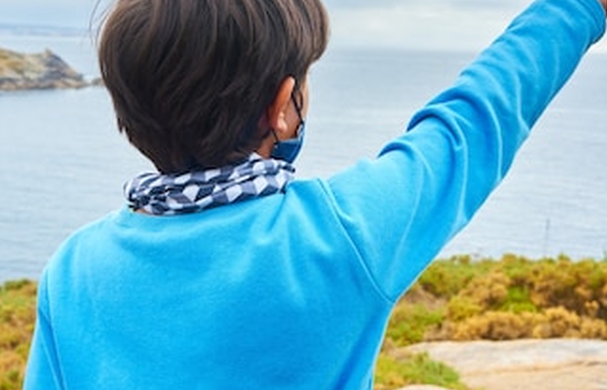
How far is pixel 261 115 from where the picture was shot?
1.36 m

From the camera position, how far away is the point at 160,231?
128cm

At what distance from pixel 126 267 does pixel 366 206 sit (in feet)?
1.32

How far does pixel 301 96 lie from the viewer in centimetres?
142

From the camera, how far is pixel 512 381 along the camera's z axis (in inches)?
287

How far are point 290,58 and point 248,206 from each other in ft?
0.88

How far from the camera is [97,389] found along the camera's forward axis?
1319 mm

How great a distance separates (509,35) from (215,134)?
24.6 inches

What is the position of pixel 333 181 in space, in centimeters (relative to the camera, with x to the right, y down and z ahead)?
(5, -2, 130)

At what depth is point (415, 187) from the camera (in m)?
1.29

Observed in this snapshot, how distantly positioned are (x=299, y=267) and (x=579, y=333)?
30.1 ft

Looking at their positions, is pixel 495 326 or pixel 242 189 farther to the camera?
pixel 495 326

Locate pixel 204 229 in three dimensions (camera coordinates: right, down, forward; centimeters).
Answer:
(-16, 5, 125)

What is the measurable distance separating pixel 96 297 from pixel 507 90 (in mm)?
812

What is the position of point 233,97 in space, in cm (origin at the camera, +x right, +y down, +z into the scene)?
(-12, -16, 131)

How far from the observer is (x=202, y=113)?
132cm

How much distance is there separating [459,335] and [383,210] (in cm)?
904

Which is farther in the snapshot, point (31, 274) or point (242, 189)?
point (31, 274)

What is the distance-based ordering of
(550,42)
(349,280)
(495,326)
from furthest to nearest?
(495,326), (550,42), (349,280)

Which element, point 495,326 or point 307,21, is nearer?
point 307,21

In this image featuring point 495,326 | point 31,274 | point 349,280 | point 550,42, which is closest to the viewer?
point 349,280

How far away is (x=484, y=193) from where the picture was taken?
1.41 m

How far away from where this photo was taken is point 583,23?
1551mm
